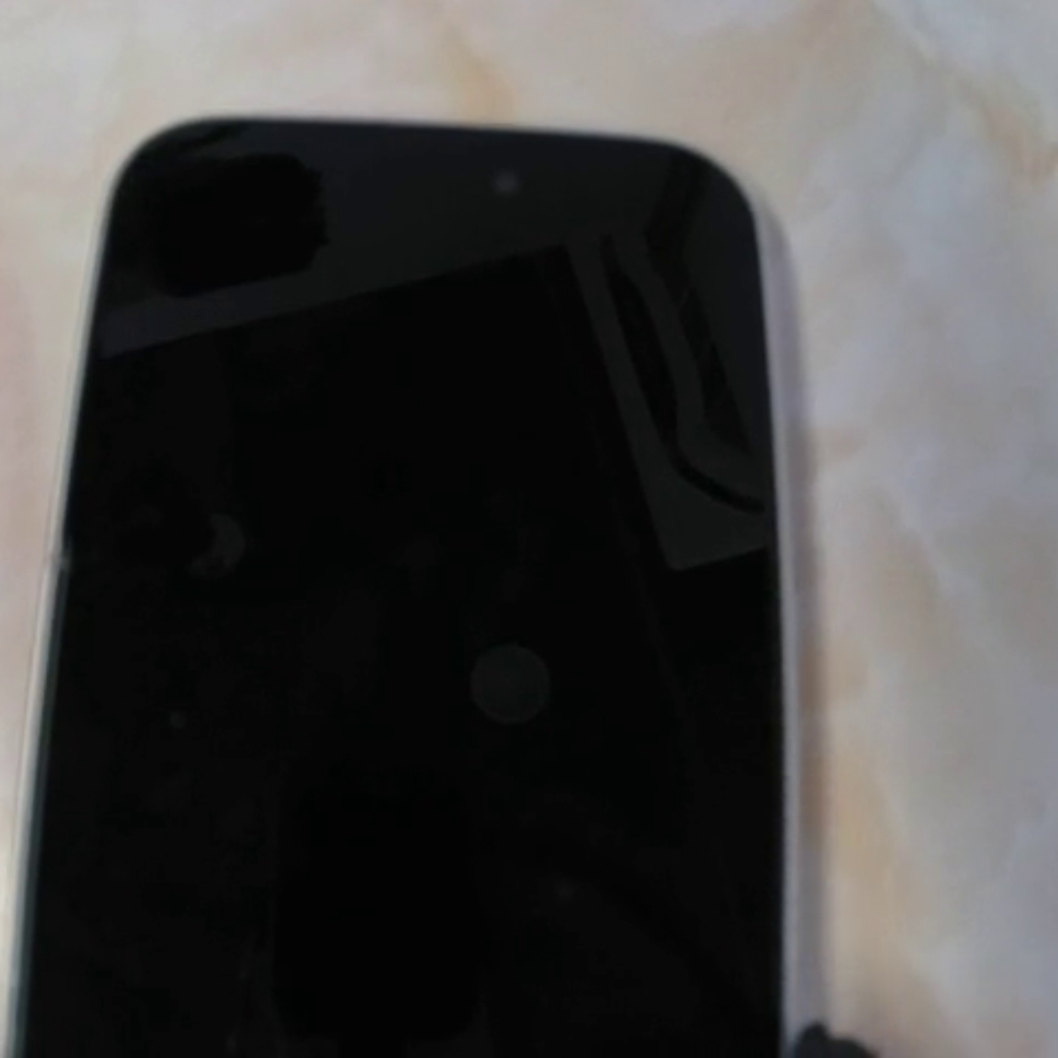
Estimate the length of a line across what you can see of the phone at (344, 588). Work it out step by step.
Real span ≈ 7.2 cm
Edge pixels: (54, 588), (787, 588)
Span in the image = 787 − 54 = 733 px
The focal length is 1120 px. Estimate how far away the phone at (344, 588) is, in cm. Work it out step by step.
Distance = focal length × real span ÷ span in the image = 1120 × 7.2 ÷ 733 = 11.0 cm
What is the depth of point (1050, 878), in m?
0.106
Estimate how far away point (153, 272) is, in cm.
11.5
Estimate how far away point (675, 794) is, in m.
0.101
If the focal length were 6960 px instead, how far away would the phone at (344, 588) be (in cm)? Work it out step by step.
Distance = focal length × real span ÷ span in the image = 6960 × 7.2 ÷ 733 = 68.4 cm
